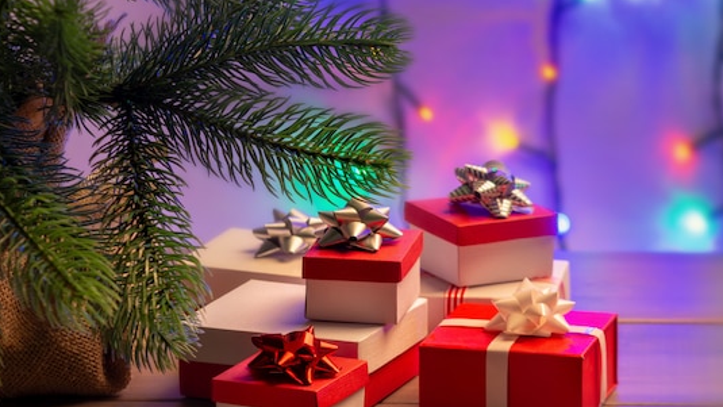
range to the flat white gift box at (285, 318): 1.42 m
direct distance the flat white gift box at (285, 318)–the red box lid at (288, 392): 0.15 m
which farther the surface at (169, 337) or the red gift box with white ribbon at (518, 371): the red gift box with white ribbon at (518, 371)
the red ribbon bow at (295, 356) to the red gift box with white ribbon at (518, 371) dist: 0.17 m
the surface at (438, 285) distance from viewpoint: 1.52 m
